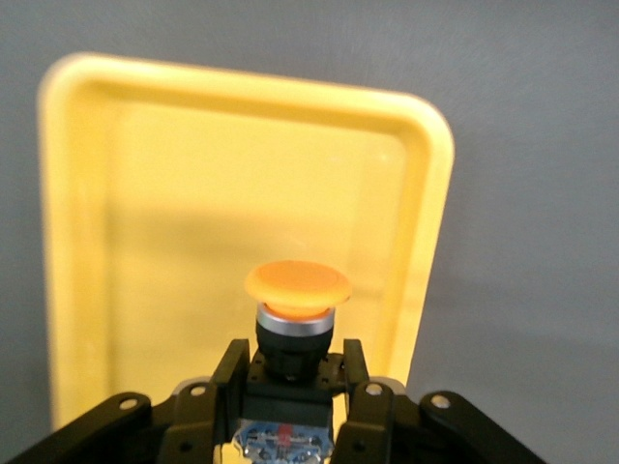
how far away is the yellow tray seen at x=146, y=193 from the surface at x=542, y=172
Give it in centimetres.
28.5 cm
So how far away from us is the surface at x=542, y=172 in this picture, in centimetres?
25.9 cm
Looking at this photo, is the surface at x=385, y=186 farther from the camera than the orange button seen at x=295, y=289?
Yes
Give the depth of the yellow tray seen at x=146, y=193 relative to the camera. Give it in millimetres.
278 mm
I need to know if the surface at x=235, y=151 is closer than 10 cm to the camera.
No
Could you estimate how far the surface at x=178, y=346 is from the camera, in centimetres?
30.7 cm
